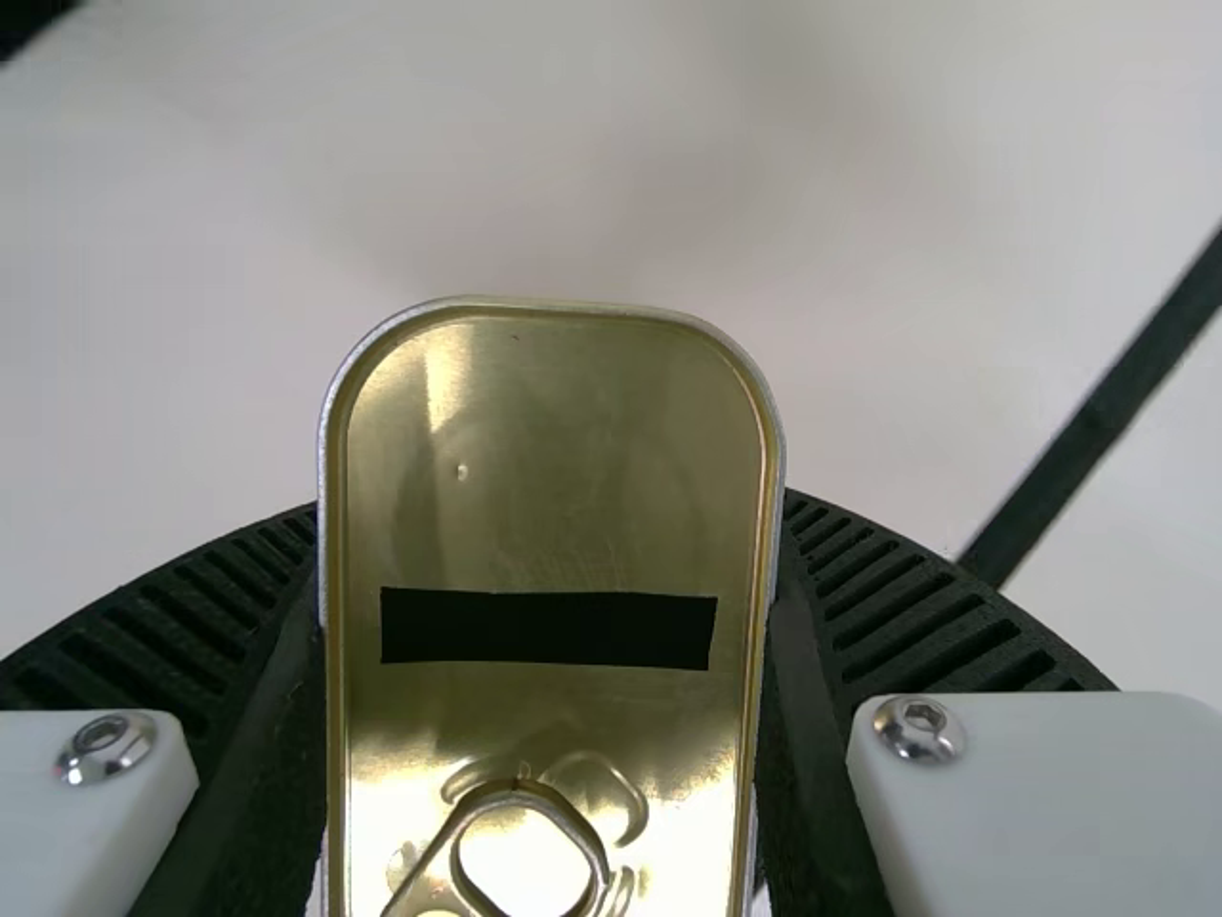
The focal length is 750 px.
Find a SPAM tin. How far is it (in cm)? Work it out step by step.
Location: (556, 461)
Edge pixels: (319, 607), (768, 607)
Span in the image = 768 − 319 = 449 px
Real span ≈ 5.5 cm
Depth = focal length × real span ÷ span in the image = 750 × 5.5 ÷ 449 = 9.2 cm
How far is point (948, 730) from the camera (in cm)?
6.2
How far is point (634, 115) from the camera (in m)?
0.222
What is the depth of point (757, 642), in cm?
9.4
